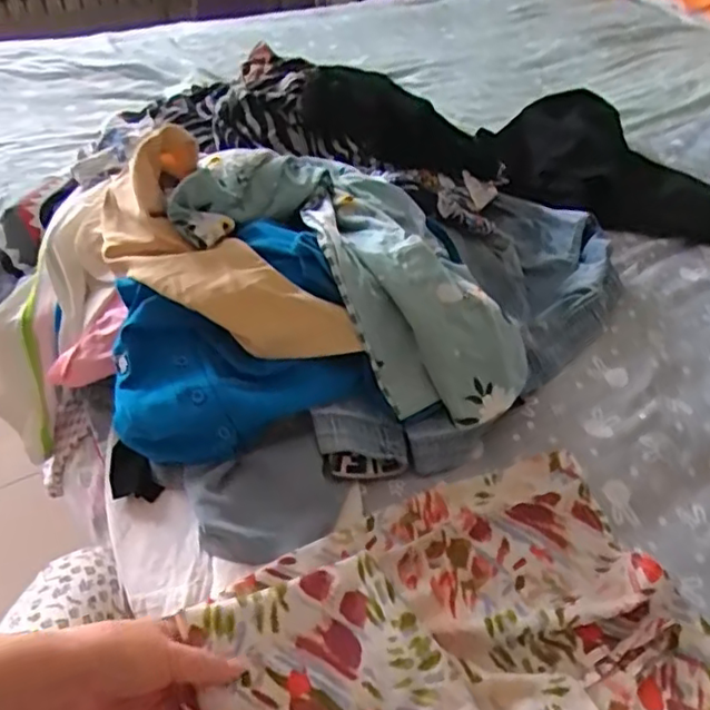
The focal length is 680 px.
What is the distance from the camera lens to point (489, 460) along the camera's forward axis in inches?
25.91

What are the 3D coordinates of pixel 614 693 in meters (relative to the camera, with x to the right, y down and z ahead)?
(0.198, 0.258, 0.516)

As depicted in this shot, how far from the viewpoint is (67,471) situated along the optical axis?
27.47 inches

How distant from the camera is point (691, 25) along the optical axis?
164.5 cm

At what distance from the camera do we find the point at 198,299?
1.984 ft

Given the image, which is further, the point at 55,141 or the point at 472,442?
the point at 55,141

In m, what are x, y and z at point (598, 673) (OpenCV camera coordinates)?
(0.189, 0.248, 0.528)

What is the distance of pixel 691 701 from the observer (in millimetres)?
518

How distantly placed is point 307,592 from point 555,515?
9.34 inches

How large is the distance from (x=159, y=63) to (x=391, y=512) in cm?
101.1

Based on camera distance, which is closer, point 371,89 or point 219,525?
point 219,525

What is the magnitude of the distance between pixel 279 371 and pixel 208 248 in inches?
5.49

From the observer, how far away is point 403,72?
1345 millimetres

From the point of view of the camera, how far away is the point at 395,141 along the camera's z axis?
0.876 m

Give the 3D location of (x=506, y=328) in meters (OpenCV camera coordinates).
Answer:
(0.145, -0.025, 0.647)

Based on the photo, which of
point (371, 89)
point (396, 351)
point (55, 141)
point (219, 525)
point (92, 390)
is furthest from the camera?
point (55, 141)

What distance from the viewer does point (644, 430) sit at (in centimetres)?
69.9

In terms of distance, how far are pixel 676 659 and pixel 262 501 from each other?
35.5cm

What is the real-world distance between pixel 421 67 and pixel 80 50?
2.116ft

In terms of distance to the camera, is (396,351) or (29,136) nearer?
(396,351)

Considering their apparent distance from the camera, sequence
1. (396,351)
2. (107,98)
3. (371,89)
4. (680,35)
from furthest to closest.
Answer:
1. (680,35)
2. (107,98)
3. (371,89)
4. (396,351)

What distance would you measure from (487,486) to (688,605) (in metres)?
0.189

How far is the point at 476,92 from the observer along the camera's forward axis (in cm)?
131.8
